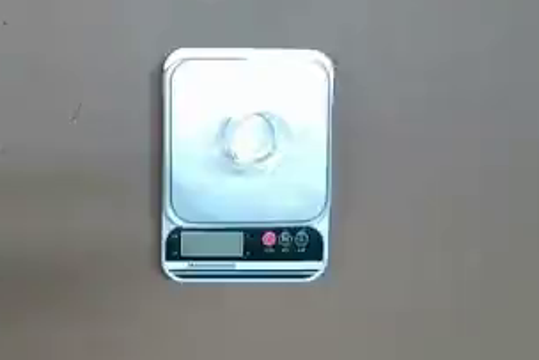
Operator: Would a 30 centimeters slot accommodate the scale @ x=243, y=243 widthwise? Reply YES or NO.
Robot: YES
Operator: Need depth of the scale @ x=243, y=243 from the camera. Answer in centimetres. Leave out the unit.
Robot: 59.8
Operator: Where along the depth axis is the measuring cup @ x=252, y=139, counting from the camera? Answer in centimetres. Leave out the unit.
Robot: 57.9
